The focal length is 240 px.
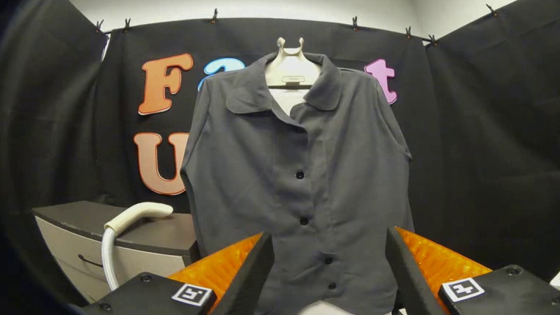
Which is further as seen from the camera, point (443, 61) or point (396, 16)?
point (396, 16)

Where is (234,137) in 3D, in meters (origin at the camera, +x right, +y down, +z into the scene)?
(-0.088, -0.043, 0.446)

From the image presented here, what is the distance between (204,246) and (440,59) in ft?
5.05

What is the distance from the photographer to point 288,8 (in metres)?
1.54

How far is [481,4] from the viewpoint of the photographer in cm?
87.9

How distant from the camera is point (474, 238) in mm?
851

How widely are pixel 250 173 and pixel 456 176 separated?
3.680 ft

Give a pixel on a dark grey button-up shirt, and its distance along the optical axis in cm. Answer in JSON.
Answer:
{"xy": [301, 179], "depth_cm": 43.4}

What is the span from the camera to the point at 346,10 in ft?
5.25

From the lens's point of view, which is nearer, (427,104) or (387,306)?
(387,306)

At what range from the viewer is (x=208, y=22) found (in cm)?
107.8

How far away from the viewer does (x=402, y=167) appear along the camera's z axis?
42.0cm

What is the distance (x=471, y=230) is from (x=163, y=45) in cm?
196.5

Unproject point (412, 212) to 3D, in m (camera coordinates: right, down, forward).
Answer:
(0.641, 0.331, 1.030)

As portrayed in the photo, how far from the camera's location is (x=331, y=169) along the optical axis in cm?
44.2

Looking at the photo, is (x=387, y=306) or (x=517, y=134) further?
(x=517, y=134)

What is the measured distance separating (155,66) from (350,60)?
1.02m

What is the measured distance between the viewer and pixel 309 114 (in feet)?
1.50
